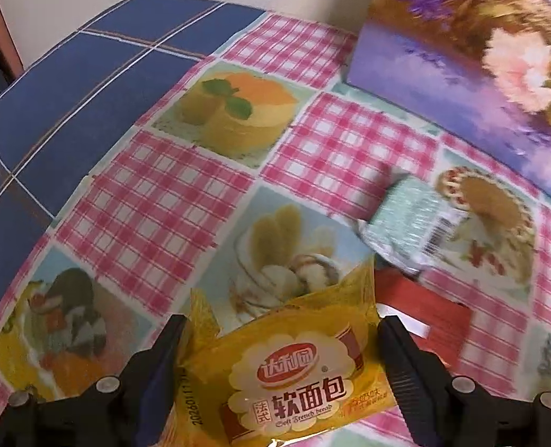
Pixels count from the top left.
I'm checking: the surface at (185, 384) further than 200 mm from the camera? True or false?
Answer:
False
I'm checking: the surface at (121, 173) further than 100 mm from the camera? True or false?
Answer:
True
I'm checking: the surface at (300, 282) further than 290 mm from the camera? True or false?
Answer:
False
I'm checking: the surface at (233, 423) further than 200 mm from the camera? True or false?
Answer:
False
I'm checking: the surface at (55, 304) further than 300 mm from the camera? True or false?
Answer:
False
I'm checking: the surface at (396, 249) further than 100 mm from the camera? True or false?
Answer:
True
If I'm looking through this camera, how far away is the surface at (161, 234) (mm)? A rough figure will do.
Answer:
About 220 mm from the camera.
